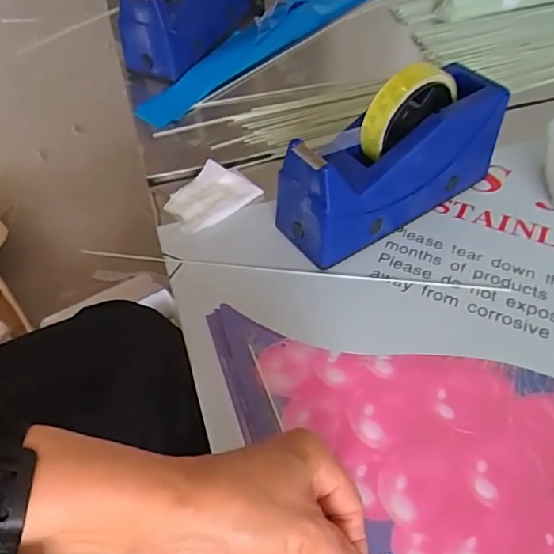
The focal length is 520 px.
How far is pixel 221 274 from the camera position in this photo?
439 millimetres

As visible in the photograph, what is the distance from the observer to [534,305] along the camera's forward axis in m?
0.408

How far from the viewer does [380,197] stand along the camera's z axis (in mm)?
411

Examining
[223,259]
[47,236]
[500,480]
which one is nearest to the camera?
[500,480]

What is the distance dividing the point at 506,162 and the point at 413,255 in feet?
0.529

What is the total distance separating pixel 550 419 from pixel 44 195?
3.774ft

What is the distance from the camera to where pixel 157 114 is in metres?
0.572

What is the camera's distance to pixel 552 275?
0.424m

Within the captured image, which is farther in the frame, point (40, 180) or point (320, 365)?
point (40, 180)

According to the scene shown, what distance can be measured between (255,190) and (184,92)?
0.630 feet

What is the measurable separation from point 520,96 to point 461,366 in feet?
1.193

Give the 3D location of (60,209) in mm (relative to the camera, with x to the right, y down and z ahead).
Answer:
(-493, -154, 1188)

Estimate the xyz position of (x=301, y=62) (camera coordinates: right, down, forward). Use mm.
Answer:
(30, -265, 641)

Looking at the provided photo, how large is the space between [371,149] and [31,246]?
3.151 ft

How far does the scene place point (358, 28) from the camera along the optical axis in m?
0.684

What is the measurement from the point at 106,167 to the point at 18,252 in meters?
0.285

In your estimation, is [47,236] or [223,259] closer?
[223,259]

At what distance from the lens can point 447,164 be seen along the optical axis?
17.22 inches

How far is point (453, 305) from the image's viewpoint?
0.412m

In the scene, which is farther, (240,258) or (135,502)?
(240,258)

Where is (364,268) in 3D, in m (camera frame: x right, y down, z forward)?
(0.073, -0.007, 0.435)

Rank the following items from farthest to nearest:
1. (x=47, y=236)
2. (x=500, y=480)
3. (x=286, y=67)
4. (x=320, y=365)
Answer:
(x=47, y=236)
(x=286, y=67)
(x=320, y=365)
(x=500, y=480)

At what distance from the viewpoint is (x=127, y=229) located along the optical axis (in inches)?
45.33
